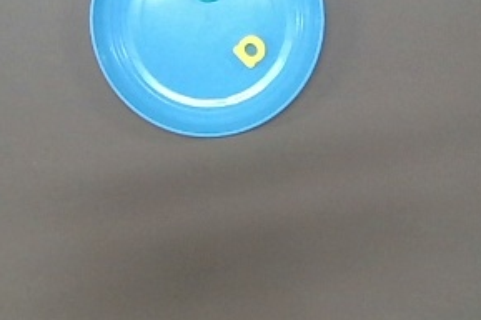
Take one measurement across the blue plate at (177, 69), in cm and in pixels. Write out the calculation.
Real span ~ 20.0 cm
Opposite edges: (90, 20), (325, 20)
Span in the image = 325 - 90 = 235 px
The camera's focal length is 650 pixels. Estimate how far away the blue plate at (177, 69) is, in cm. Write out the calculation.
Distance = focal length * real span / span in the image = 650 * 20.0 / 235 = 55.3 cm
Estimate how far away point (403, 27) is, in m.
0.569
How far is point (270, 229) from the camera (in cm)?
59.1
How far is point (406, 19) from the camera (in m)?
0.568
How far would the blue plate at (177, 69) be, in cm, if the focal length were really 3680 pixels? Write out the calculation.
Distance = focal length * real span / span in the image = 3680 * 20.0 / 235 = 313.2 cm
